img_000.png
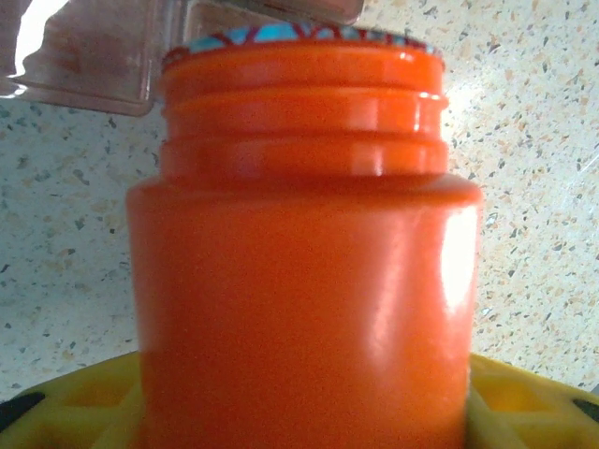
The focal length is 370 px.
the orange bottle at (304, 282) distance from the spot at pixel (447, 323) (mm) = 23
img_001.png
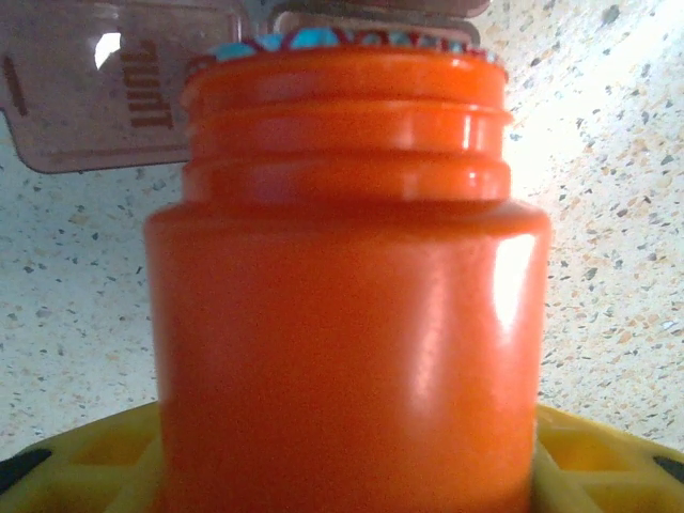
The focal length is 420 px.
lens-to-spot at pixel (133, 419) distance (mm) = 71
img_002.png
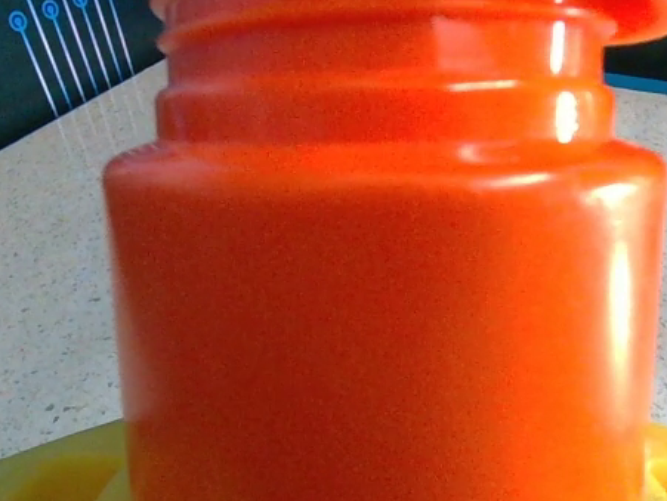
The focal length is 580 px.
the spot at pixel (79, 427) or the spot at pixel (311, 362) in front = spot at pixel (311, 362)
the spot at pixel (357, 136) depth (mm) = 46
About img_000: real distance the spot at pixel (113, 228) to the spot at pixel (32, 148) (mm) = 29
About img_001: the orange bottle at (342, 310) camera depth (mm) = 46
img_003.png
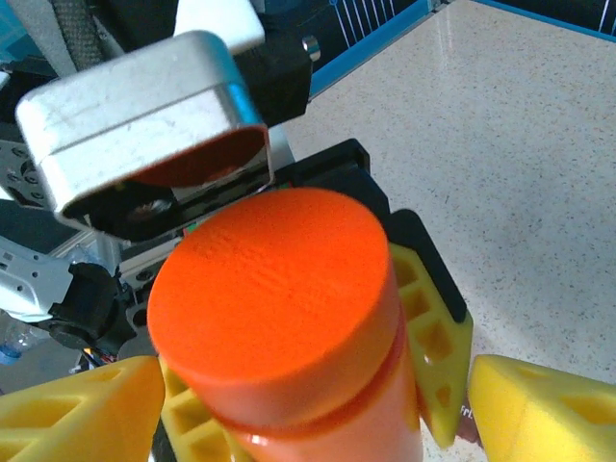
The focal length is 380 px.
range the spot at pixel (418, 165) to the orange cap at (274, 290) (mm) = 479
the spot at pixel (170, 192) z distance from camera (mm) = 79
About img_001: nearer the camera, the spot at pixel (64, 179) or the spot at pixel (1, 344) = spot at pixel (64, 179)
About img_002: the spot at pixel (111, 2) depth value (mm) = 618
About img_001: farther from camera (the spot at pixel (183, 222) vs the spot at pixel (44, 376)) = spot at pixel (44, 376)
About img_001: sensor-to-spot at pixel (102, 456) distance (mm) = 65
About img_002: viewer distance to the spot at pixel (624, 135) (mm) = 479
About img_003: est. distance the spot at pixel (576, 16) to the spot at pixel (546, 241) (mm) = 392
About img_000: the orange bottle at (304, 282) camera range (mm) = 46
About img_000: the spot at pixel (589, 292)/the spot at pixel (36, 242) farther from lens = spot at pixel (589, 292)
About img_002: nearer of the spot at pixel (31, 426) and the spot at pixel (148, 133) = spot at pixel (31, 426)
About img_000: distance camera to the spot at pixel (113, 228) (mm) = 106
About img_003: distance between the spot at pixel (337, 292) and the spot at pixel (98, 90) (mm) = 55
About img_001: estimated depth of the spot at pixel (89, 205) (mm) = 113
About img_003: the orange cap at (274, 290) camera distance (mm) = 68
